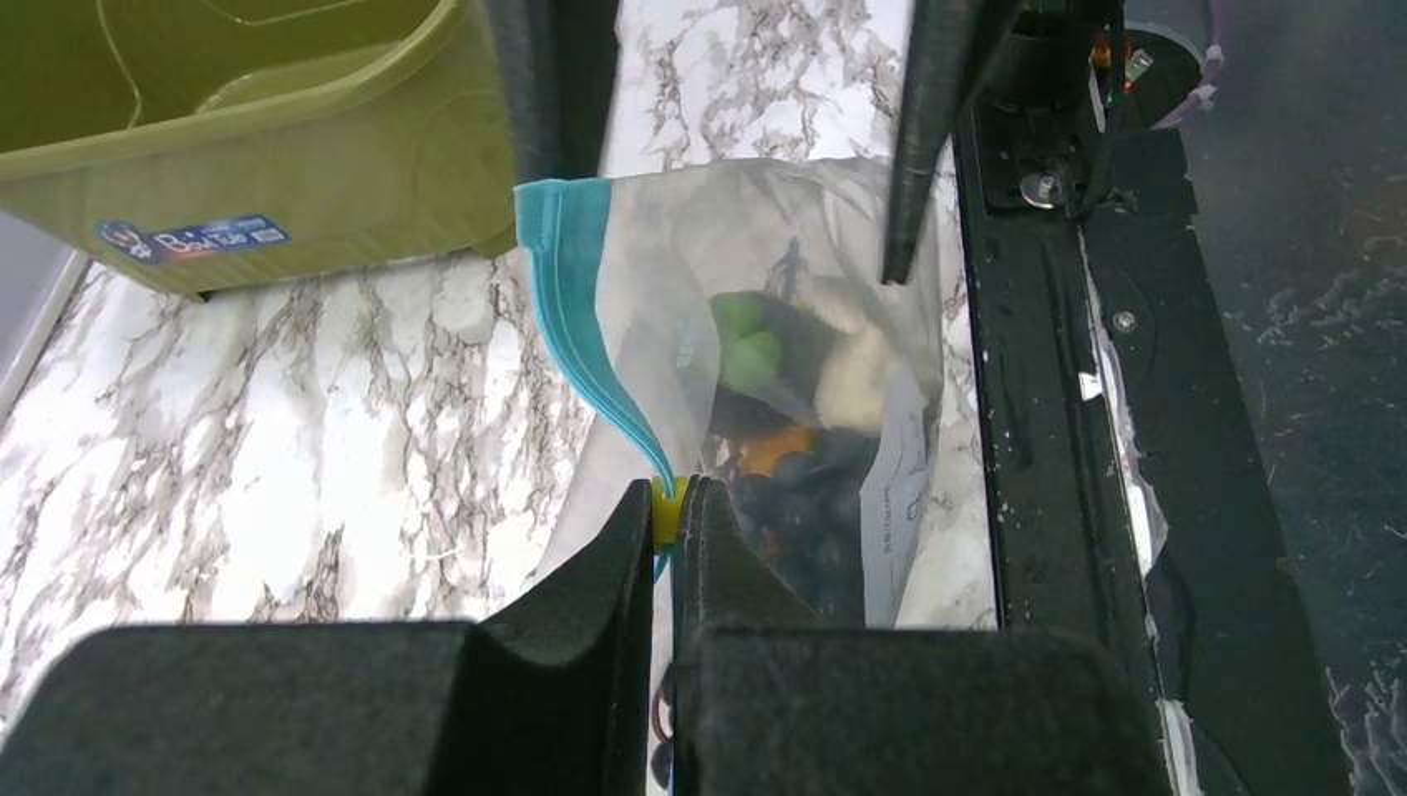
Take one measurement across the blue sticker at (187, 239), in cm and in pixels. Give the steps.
True size ≈ 11.9 cm
Edges: (112, 243), (288, 235)
Apparent size = √((288 - 112)² + (243 - 235)²) = 176 px
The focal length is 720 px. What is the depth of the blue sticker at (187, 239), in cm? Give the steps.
Distance = focal length × true size / apparent size = 720 × 11.9 / 176 = 48.7 cm
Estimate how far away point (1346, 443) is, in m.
0.336
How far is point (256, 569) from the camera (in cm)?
43.8
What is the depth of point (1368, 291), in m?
0.364
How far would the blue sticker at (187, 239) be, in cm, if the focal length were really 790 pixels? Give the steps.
Distance = focal length × true size / apparent size = 790 × 11.9 / 176 = 53.4 cm
